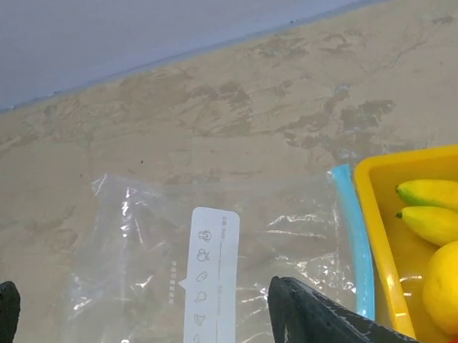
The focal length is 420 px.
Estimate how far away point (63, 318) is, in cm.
44.8
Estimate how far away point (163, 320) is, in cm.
41.5
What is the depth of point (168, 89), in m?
0.592
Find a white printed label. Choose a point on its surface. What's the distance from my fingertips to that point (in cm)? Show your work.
Where the fingertips would meet: pixel (150, 284), depth: about 14.8 cm
White printed label: pixel (211, 290), depth: about 31.7 cm
Ahead = object depth - fingertip depth = 31.7 - 14.8 = 16.9 cm
Right of the fingertips: about 3.7 cm
Down from the fingertips: about 3.2 cm
Straight-line distance = sqrt(ahead^2 + right^2 + down^2) = sqrt(16.9^2 + 3.7^2 + 3.2^2) = 17.6 cm
